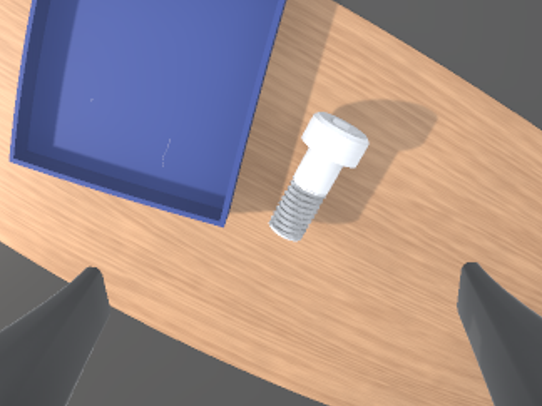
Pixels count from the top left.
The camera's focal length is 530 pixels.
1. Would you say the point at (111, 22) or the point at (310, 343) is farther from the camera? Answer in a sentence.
I'd go with the point at (310, 343).
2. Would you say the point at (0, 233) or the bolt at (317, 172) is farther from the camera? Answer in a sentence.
I'd go with the point at (0, 233).
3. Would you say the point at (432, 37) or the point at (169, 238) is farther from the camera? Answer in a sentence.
I'd go with the point at (169, 238).
